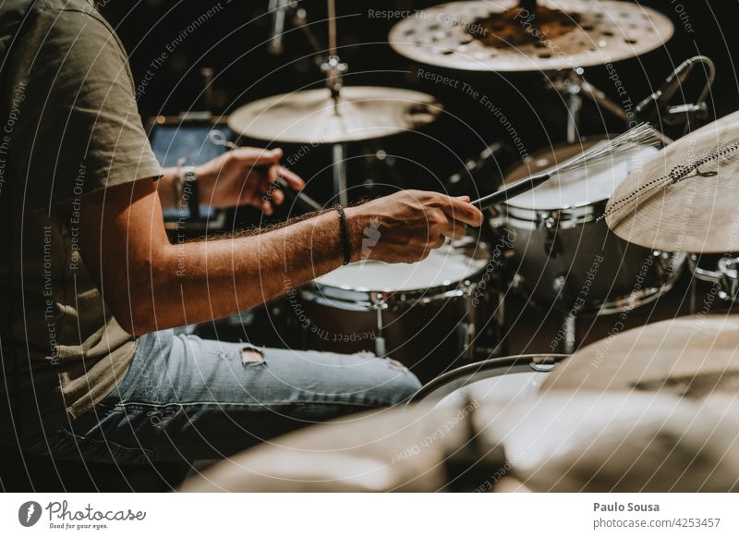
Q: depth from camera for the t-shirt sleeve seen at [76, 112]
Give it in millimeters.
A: Approx. 1132 millimetres.
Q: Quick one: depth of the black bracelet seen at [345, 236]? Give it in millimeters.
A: Approx. 1258 millimetres.
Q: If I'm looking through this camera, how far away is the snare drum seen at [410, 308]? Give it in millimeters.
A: Approx. 1523 millimetres.
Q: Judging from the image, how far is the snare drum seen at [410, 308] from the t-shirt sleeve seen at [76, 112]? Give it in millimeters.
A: Approx. 596 millimetres.
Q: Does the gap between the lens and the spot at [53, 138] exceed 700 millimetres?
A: Yes.
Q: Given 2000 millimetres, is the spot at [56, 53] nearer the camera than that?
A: Yes.
